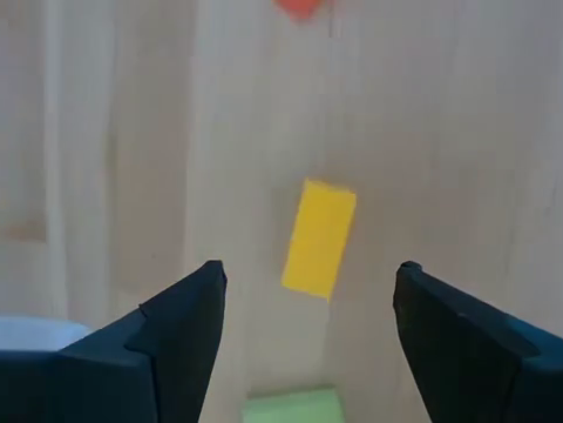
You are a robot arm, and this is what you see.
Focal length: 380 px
Q1. Who's closer to the camera, the yellow block at <318, 239> or point <260, 401>?
A1. It's the yellow block at <318, 239>.

Q2. Estimate the camera's range to point <95, 68>. Give it in centimetres.
A2. About 21.7 centimetres.

Q3. In this picture, how far from the camera is point <65, 115>? Give it in centimetres.
A3. Around 22.4 centimetres.

Q4. If I'm looking through this camera, how far away is point <506, 233>? Give it in centimetres.
A4. Somewhere near 20.4 centimetres.

Q5. How far does point <233, 323> lie from the point of view of this shot? Give it in centimetres.
A5. Its depth is about 23.2 centimetres.

Q6. At what distance from the camera does point <265, 60> appear? Give it in centimetres.
A6. 20.5 centimetres, roughly.

Q7. From the camera, how far is point <479, 162>? Give it in centimetres.
A7. About 20.0 centimetres from the camera.

